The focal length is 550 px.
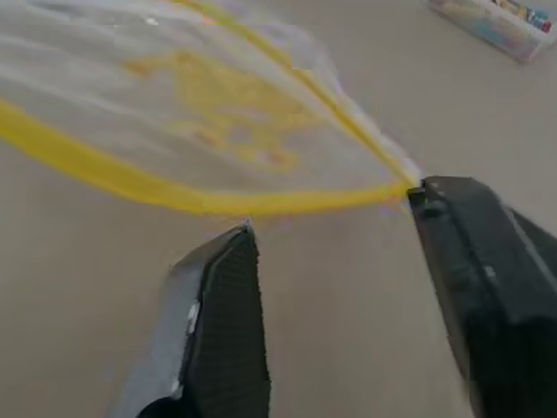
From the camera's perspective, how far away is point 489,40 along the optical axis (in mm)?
373

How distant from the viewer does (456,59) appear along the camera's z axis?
0.34 m

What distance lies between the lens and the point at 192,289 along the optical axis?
7.9 centimetres

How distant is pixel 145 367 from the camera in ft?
0.23

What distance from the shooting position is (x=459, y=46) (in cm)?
36.0

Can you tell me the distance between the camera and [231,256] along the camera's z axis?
0.09 meters
